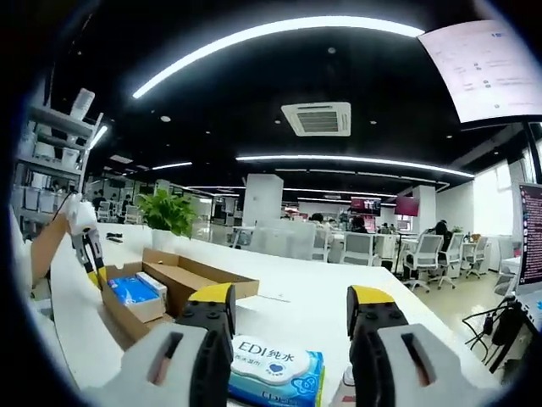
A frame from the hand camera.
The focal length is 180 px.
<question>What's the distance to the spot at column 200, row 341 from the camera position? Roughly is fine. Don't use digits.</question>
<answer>Five centimetres.</answer>
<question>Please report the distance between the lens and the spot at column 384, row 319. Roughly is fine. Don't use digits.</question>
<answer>Six centimetres.</answer>
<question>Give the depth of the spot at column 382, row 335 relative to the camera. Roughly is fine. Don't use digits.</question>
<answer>Five centimetres.</answer>
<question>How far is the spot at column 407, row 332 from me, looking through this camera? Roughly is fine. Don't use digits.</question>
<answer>Four centimetres.</answer>
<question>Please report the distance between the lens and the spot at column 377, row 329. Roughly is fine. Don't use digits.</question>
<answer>Five centimetres.</answer>
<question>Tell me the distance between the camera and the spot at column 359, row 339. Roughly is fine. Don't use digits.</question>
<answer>Six centimetres.</answer>
